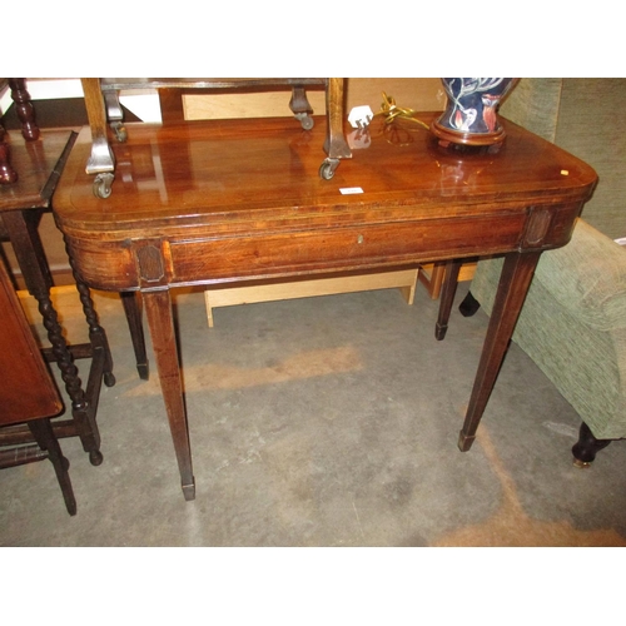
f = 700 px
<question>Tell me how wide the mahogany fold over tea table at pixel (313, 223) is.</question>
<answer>35.0 inches</answer>
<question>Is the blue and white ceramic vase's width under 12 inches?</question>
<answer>yes</answer>
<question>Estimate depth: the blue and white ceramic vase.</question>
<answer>52.4 inches</answer>
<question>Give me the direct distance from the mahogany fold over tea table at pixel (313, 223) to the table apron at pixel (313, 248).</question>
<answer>2.0 inches</answer>
